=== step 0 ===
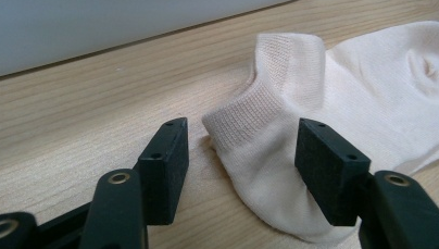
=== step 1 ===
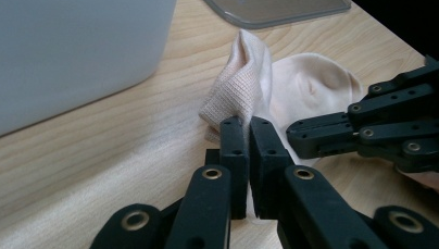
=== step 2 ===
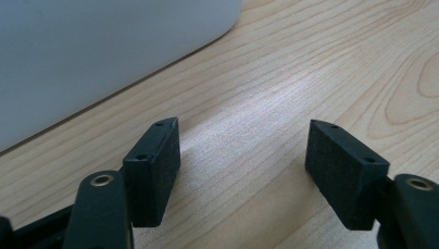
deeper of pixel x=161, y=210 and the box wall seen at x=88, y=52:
The box wall seen at x=88, y=52
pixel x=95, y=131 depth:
116 millimetres
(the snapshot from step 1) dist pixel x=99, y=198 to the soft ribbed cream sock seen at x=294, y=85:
150 millimetres
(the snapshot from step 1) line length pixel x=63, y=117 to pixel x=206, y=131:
82 millimetres
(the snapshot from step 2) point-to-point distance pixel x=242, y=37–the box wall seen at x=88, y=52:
91 millimetres
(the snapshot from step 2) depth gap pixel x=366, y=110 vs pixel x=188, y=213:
25 millimetres
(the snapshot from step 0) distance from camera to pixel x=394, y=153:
114 millimetres
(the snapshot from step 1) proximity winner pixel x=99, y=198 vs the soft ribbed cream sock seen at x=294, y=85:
Pixel x=99, y=198
